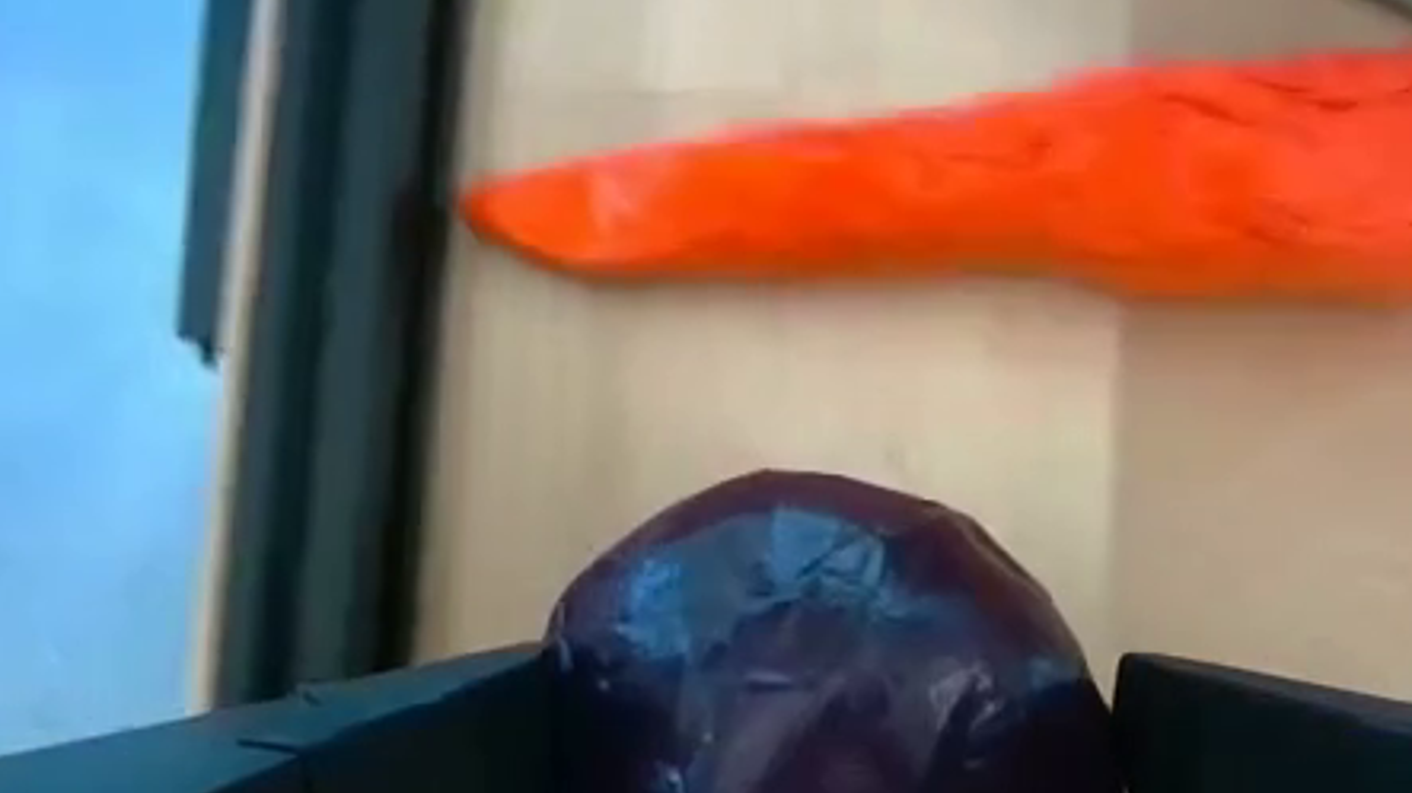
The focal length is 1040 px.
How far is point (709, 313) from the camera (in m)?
0.14
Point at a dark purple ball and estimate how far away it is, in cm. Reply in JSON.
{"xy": [827, 775], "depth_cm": 8.6}
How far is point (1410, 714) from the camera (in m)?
0.07
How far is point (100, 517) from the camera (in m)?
0.15
